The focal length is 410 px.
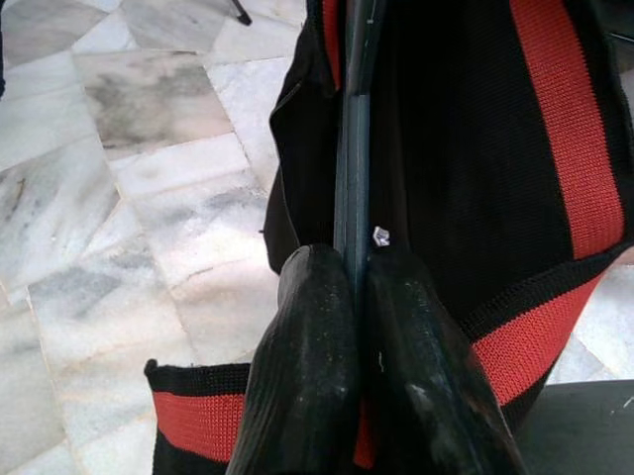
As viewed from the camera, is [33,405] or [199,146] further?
[199,146]

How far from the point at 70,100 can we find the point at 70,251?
17.05 inches

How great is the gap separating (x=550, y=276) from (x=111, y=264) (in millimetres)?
955

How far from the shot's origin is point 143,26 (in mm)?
1156

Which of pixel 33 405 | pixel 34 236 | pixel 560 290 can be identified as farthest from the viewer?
pixel 34 236

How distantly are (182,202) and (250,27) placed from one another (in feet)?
1.96

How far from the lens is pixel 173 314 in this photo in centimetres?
85.2

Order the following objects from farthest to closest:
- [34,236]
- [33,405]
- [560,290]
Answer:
[34,236] > [33,405] > [560,290]

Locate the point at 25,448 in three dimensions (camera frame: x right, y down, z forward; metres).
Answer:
(-0.558, 0.403, 0.752)

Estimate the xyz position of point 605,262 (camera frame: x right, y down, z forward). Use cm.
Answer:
(6.5, 0.6, 9.0)

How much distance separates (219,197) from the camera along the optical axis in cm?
96.0

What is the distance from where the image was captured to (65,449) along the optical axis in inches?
29.63

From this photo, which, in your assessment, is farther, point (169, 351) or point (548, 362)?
point (169, 351)

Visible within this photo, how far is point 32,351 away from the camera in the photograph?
0.82 metres

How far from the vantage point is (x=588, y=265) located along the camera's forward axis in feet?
0.29

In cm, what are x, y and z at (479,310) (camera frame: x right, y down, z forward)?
(3.6, 1.7, 8.9)

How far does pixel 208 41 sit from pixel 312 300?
126.6cm

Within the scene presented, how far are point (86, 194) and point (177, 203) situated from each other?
0.729 feet

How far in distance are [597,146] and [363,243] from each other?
59 mm

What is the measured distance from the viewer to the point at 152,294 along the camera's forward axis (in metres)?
0.87

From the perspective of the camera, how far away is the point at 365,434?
0.217 ft

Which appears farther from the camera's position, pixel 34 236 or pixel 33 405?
pixel 34 236

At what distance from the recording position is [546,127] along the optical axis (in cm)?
9.4
